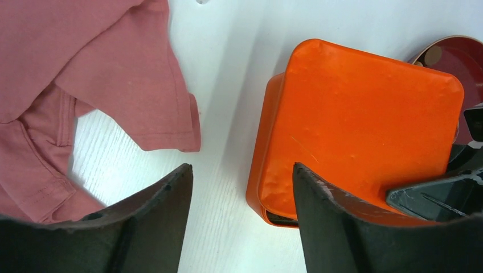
Sharing only one half of the picture, right or left, which half would mostly show the orange box at (361, 109)?
right
If I push the orange box at (361, 109) from its left side, will it move toward the centre or away from the centre of the photo?
away from the centre
